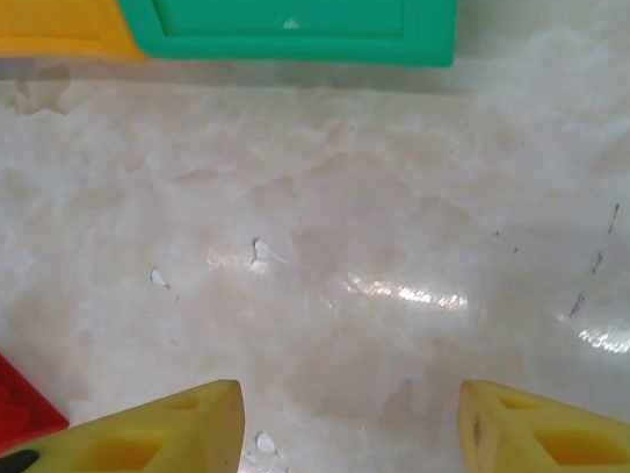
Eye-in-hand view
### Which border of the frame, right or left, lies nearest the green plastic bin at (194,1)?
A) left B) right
A

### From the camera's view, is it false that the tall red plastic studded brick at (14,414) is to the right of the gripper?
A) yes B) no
A

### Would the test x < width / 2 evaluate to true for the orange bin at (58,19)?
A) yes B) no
A

